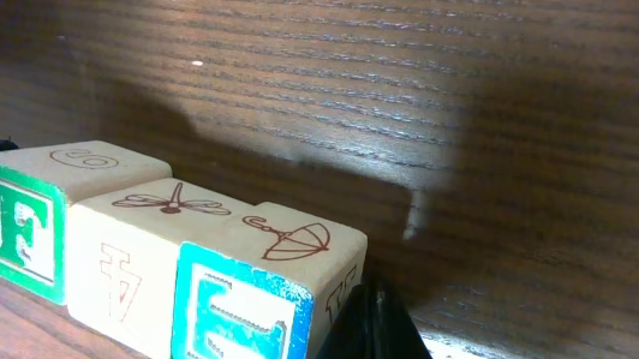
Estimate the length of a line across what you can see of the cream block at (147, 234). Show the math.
Physical span: about 3.9 cm
Edge pixels: (96, 329), (177, 180)
Apparent span = sqrt((177 - 96)^2 + (329 - 180)^2) = 170 px
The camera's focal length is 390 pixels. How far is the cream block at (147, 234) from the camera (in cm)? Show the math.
Distance from the camera = focal length * physical span / apparent span = 390 * 3.9 / 170 = 8.9 cm
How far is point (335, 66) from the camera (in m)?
0.090
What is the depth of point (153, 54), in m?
0.106
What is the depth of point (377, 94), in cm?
8.9
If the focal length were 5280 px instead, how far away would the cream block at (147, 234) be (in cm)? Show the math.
Distance from the camera = focal length * physical span / apparent span = 5280 * 3.9 / 170 = 121.1 cm
